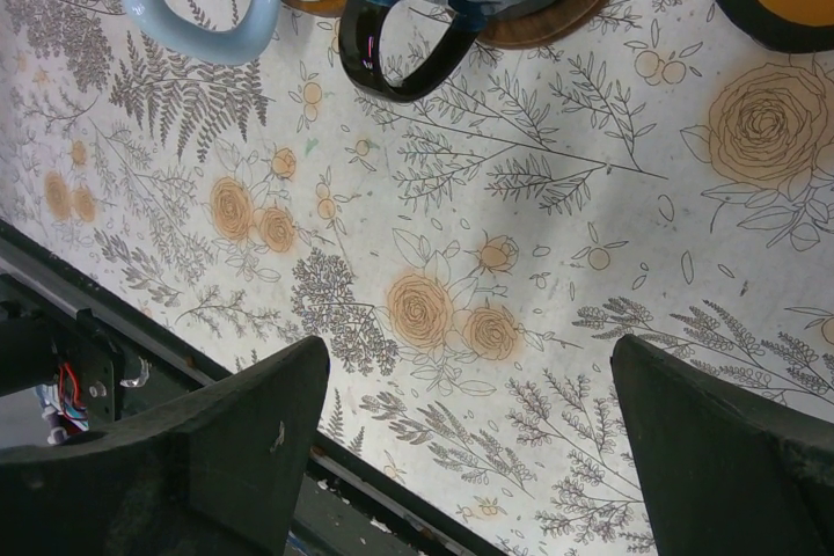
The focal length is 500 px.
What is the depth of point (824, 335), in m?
0.178
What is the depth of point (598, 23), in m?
0.192
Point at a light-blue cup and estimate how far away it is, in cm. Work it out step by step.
Pixel: (234, 46)
Opposite edges: (144, 32), (272, 32)
Apparent size = 272 - 144 = 128 px
Physical size ~ 5.4 cm
Depth = focal length * physical size / apparent size = 500 * 5.4 / 128 = 21.1 cm
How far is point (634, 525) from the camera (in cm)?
22.8
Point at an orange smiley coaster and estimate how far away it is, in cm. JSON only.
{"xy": [797, 26], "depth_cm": 16.4}
